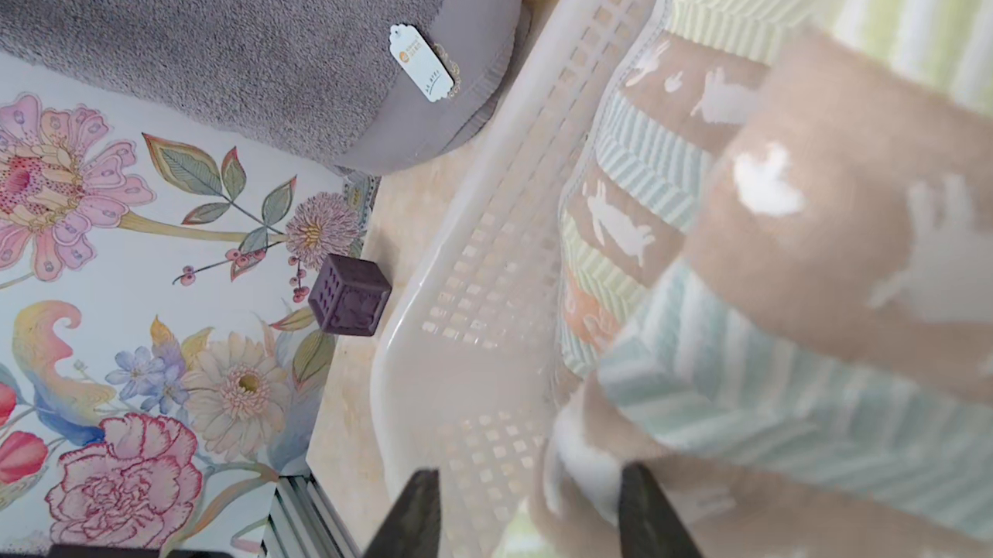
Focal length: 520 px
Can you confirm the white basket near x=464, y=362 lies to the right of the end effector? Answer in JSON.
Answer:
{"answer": false}
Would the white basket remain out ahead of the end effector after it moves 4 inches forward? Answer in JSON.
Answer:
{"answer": true}
